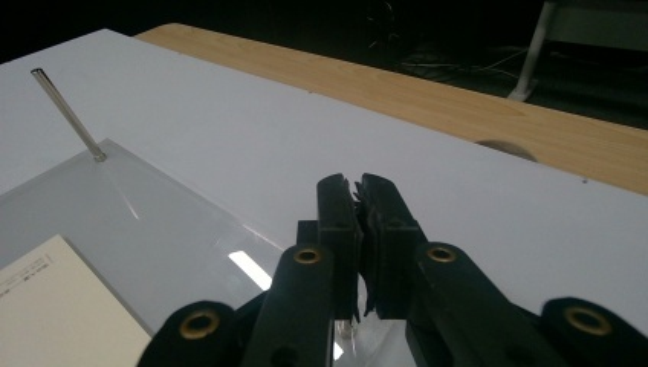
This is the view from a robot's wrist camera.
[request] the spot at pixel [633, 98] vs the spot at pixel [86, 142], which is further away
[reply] The spot at pixel [633, 98].
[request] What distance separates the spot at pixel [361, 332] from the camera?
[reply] 13.1 centimetres.
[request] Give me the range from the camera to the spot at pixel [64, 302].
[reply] 16.0 centimetres.
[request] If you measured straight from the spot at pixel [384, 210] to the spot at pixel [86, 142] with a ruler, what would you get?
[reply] 24.6 centimetres.
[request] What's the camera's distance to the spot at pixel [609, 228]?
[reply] 16.2 centimetres.
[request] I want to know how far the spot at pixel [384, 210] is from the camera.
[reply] 8.5 centimetres.
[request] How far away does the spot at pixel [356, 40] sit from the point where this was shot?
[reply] 152.3 centimetres.
